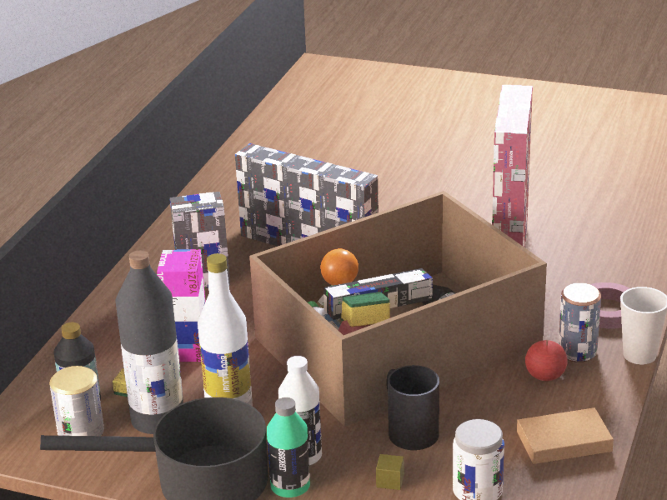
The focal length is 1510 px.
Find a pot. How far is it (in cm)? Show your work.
Pixel: (196, 444)
Edges: (40, 448), (266, 448)
Size in pixels = 266 - 40 = 226 px
Real size ≈ 33.3 cm
Distance = focal length · real size / size in pixels = 1510 · 33.3 / 226 = 222.5 cm
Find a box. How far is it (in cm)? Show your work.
Pixel: (564, 435)
Edges: (522, 442), (606, 429)
Size in pixels = √((606 - 522)² + (442 - 429)²) = 85 px
Real size ≈ 13.4 cm
Distance = focal length · real size / size in pixels = 1510 · 13.4 / 85 = 238.0 cm
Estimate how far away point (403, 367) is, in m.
2.374
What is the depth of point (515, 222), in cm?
271.8
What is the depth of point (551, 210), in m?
2.992
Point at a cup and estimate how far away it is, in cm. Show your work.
Pixel: (642, 323)
Edges: (643, 287), (643, 363)
Size in pixels = 363 - 287 = 76 px
Real size ≈ 12.9 cm
Distance = focal length · real size / size in pixels = 1510 · 12.9 / 76 = 256.3 cm
